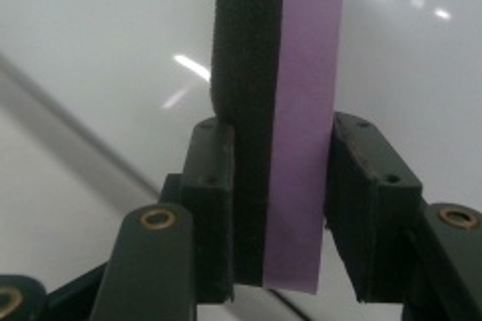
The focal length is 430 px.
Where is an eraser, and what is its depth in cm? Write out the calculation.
Pixel: (281, 74)
Edges: (212, 79), (334, 90)
Apparent size = √((334 - 212)² + (90 - 79)²) = 122 px
Real size ≈ 2.6 cm
Depth = focal length · real size / apparent size = 430 · 2.6 / 122 = 9.2 cm
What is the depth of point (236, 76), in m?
0.094
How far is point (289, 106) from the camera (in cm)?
9.2
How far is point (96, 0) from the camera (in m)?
0.204
